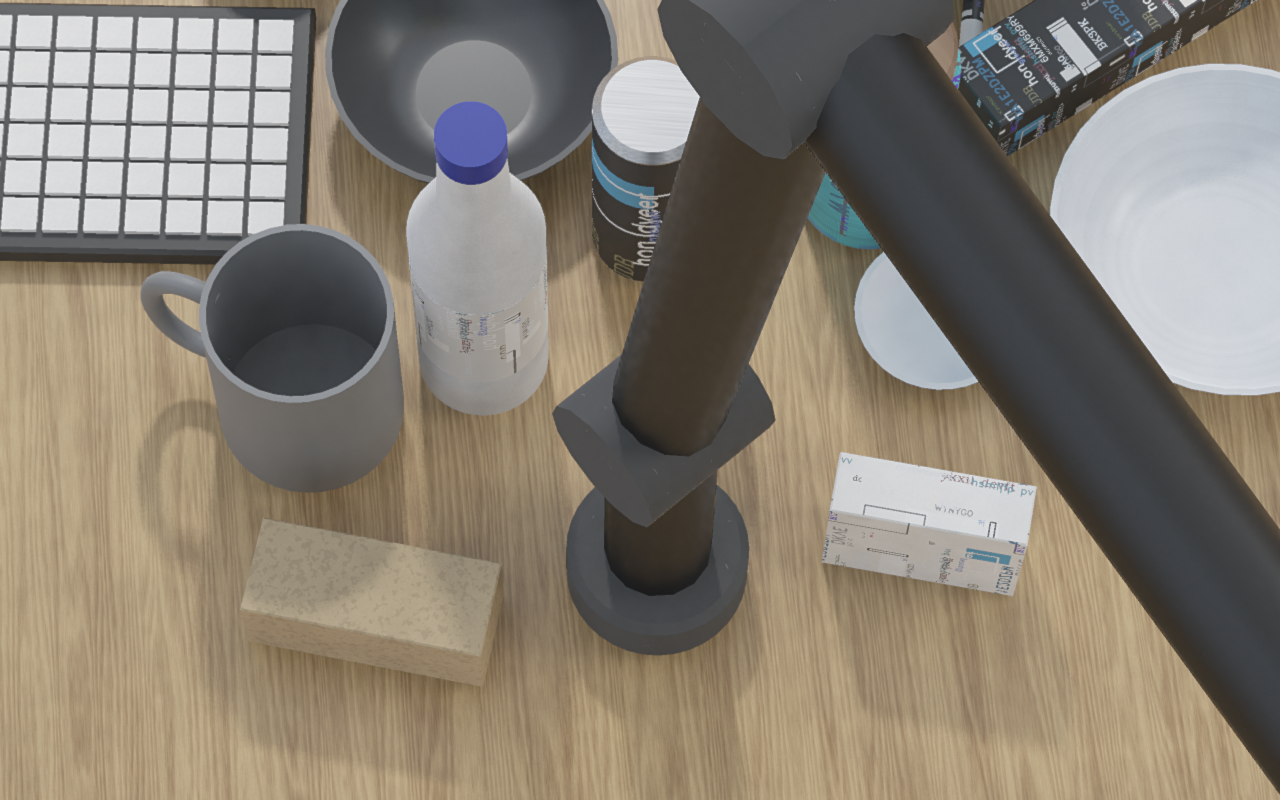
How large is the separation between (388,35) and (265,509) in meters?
0.241

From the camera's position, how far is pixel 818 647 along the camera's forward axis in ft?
6.000

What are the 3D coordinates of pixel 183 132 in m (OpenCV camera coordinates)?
(-0.213, -0.125, 1.904)

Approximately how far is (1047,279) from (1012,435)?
64.4 cm

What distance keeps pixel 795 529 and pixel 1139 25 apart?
0.290 metres

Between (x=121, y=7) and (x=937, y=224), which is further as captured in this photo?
(x=121, y=7)

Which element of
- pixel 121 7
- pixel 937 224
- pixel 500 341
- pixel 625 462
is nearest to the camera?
pixel 937 224

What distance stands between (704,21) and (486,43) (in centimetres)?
71.7

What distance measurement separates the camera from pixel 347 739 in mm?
1810

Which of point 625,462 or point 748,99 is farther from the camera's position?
point 625,462

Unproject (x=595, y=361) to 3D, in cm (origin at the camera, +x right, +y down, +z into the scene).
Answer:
(-2.1, -1.8, 188.1)

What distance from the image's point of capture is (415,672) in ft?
5.968

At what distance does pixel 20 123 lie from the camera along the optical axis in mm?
1908

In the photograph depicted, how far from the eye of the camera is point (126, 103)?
1.909 metres

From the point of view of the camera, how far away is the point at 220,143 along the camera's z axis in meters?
1.902

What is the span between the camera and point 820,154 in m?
1.246

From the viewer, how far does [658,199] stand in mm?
1808

